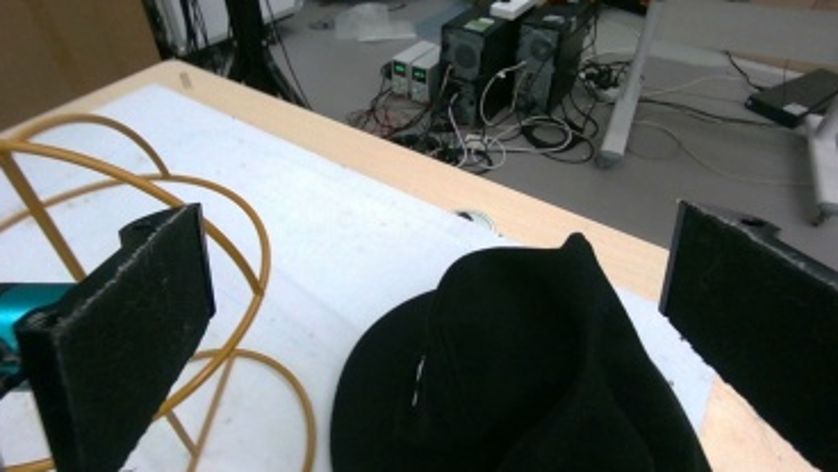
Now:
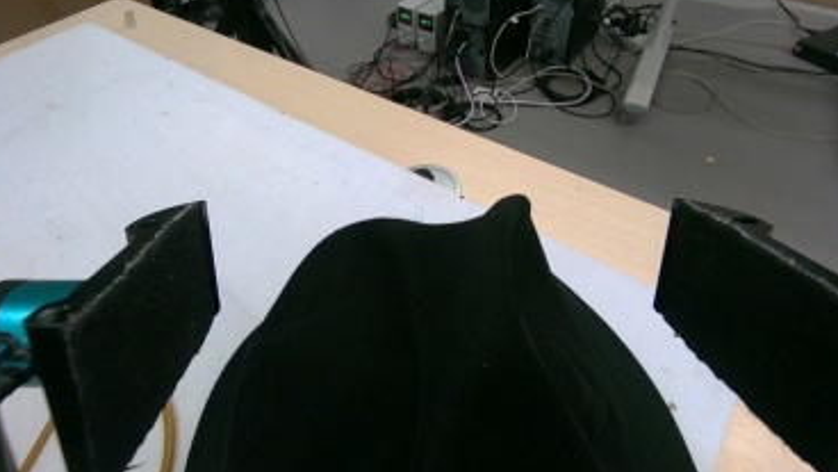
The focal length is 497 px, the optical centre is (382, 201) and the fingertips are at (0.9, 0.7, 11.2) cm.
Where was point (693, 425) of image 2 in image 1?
[686, 395]
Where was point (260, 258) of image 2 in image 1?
[350, 283]
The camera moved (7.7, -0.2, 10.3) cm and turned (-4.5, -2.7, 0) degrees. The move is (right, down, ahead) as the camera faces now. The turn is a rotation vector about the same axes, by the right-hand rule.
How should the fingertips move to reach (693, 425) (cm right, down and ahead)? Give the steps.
In image 1: (686, 395)
Lens distortion: small
Corrected for the turn = (686, 395) rotated by (4.5, 2.7, 0) degrees = (710, 356)
Parallax in y = 356 - 425 = -69 px
Pixels from centre = 356 - 201 = 155 px
Depth = (focal length * move down - pixels from centre * move ahead) / parallax = (497 * (-0.2) - 155 * 10.3) / (-69) = (-99.4 - 1596.5) / (-69) = -1695.9 / (-69) = 24.6 cm
Right of the camera ≈ 15.6 cm
Down from the camera ≈ 11.2 cm
From the fingertips = (right, down, depth) - fingertips = (15.6, 11.2, 24.6) - (0.9, 0.7, 11.2) = (14.7, 10.5, 13.4) cm
Between the fingers? no
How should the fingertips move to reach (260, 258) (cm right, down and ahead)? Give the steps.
In image 1: (350, 283)
Lens distortion: small
Corrected for the turn = (350, 283) rotated by (4.5, 2.7, 0) degrees = (374, 243)
Parallax in x = 374 - 260 = 114 px
Pixels from centre = 374 - 382 = -8 px
Depth = (focal length * move right - pixels from centre * move ahead) / parallax = (497 * 7.7 - (-8) * 10.3) / 114 = (3826.9 - (-82.4)) / 114 = 3909.3 / 114 = 34.3 cm
Right of the camera = (x - centre x) * depth / focal length = (260 - 382) * 34.3 / 497 = -8.4 cm
Down from the camera = (y - centre y) * depth / focal length = (258 - 201) * 34.3 / 497 = 3.9 cm
From the fingertips = (right, down, depth) - fingertips = (-8.4, 3.9, 34.3) - (0.9, 0.7, 11.2) = (-9.3, 3.2, 23.1) cm
Between the fingers? no
